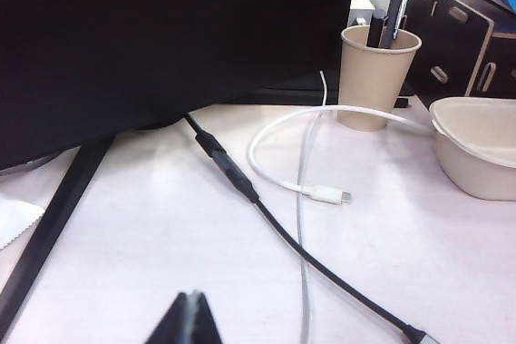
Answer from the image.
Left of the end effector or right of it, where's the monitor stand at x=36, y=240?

Left.

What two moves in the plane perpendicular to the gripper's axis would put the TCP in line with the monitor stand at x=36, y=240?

13.2 cm left, then 12.4 cm down.

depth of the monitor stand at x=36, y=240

About 29.3 cm.

